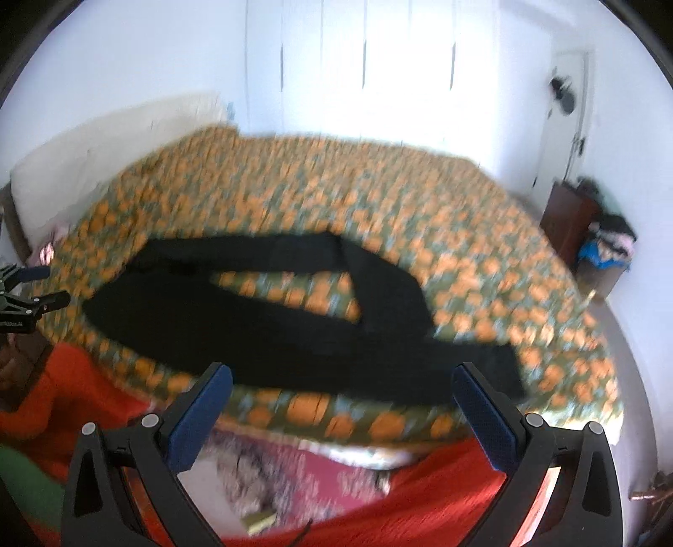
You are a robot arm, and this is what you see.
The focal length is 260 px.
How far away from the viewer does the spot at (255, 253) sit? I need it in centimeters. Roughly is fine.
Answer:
56 cm.
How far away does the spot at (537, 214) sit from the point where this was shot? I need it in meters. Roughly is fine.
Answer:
2.26 m.
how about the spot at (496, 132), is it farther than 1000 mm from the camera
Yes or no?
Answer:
Yes.
